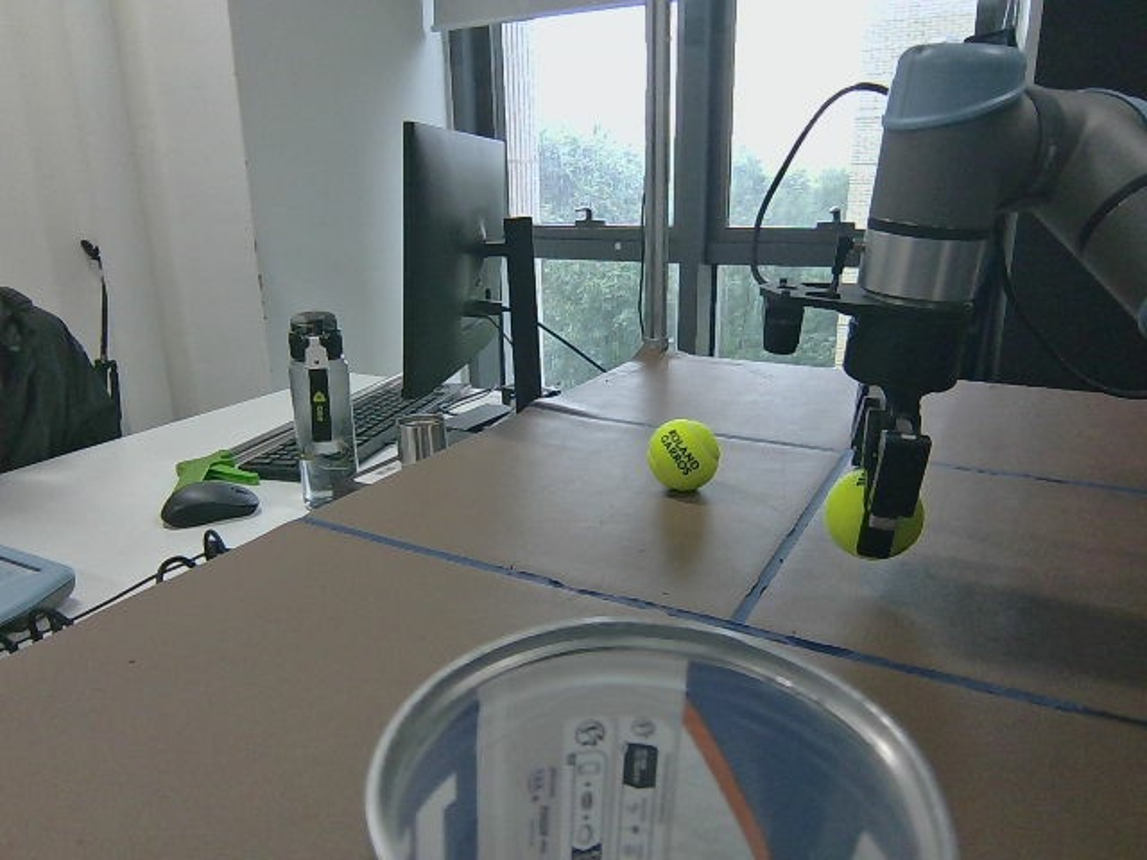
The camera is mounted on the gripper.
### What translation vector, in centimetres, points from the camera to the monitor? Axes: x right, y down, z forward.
[-15.4, -27.3, 108.5]

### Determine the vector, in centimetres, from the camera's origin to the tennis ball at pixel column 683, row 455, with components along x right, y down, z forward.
[10.0, 1.9, 76.1]

